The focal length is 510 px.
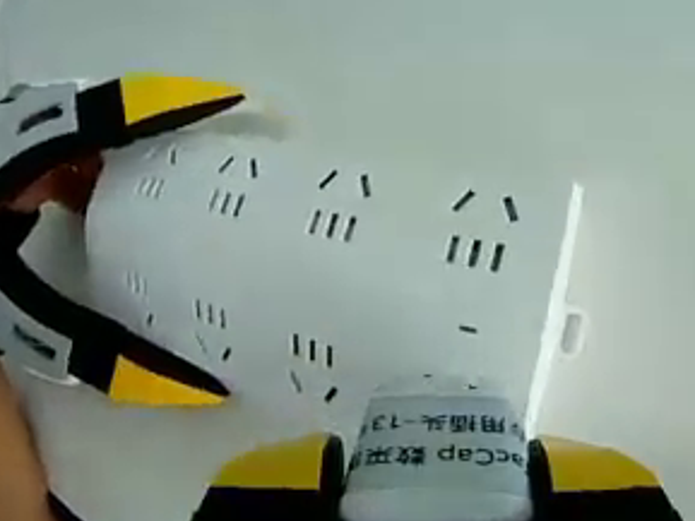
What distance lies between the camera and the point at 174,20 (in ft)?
0.788

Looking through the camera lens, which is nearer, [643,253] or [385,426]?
[385,426]

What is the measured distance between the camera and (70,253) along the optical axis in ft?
0.923

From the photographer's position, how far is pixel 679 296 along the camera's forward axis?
13.3cm

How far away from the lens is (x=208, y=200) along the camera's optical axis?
18.2cm

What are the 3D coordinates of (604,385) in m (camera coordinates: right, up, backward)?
(0.080, -0.041, -0.145)

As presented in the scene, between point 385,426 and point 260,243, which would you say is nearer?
point 385,426

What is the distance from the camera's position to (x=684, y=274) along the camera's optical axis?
5.21 inches

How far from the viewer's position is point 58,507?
1.062 feet

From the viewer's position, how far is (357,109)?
186 millimetres

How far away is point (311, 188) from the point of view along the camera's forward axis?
164mm

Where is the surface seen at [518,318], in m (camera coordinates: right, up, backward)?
(0.048, -0.017, -0.138)

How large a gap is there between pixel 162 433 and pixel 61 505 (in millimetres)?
186

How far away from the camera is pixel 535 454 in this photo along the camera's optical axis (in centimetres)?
9.8

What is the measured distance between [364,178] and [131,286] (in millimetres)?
120

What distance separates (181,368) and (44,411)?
7.77 inches

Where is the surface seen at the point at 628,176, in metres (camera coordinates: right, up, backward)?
(0.087, 0.026, -0.141)

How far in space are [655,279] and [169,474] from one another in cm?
24.1

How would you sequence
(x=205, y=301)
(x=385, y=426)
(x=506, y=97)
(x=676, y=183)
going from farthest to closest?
(x=205, y=301), (x=506, y=97), (x=676, y=183), (x=385, y=426)

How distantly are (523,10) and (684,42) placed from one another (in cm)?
5.8

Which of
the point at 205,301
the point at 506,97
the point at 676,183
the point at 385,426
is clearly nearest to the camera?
the point at 385,426

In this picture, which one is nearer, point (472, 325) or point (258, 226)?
point (472, 325)

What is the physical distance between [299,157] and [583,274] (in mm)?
102
